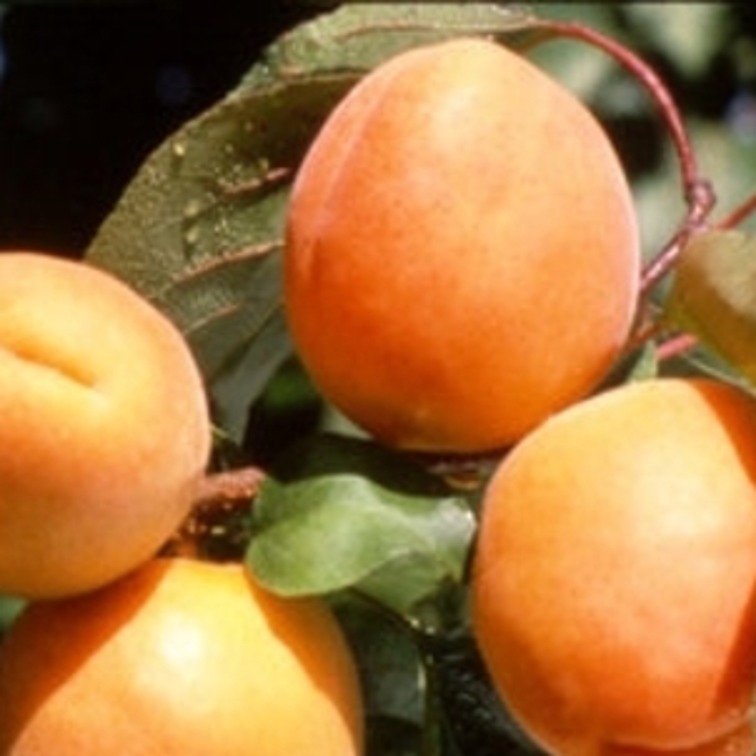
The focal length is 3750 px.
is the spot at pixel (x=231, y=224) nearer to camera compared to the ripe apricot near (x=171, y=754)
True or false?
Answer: false
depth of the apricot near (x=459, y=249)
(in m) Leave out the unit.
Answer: 0.450
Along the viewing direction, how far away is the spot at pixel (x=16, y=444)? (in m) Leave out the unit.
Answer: 0.433
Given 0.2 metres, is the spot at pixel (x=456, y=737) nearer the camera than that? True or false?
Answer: false
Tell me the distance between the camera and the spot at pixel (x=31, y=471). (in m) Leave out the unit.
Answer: 0.433
